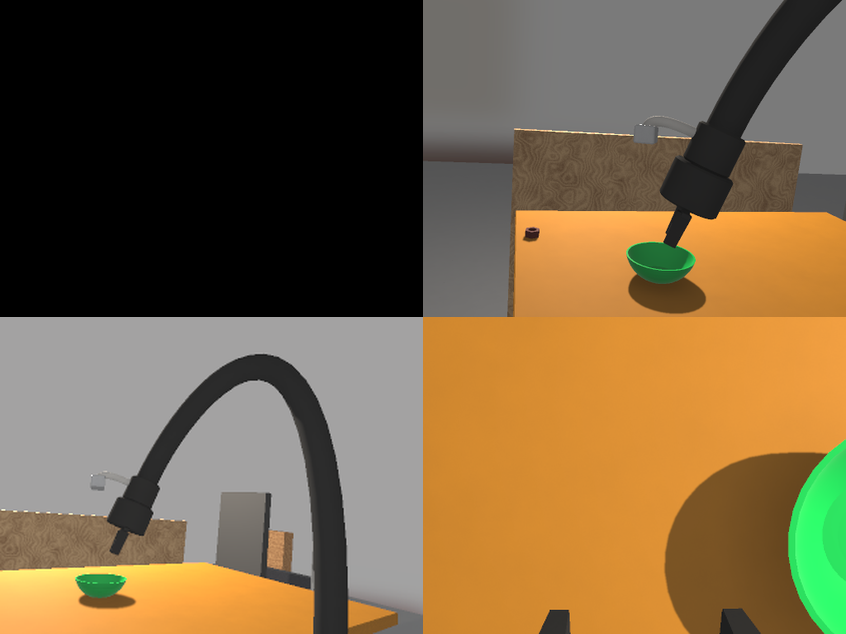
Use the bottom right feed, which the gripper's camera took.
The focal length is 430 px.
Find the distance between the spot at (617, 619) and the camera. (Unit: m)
approx. 0.238 meters
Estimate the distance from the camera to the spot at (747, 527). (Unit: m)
approx. 0.236 meters
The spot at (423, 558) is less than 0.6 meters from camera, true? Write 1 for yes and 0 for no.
1
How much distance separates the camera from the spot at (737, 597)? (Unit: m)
approx. 0.236 meters
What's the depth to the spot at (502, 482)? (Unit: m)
approx. 0.241 meters
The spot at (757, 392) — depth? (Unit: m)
approx. 0.236 meters
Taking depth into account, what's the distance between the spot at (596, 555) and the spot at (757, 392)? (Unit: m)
approx. 0.124 meters
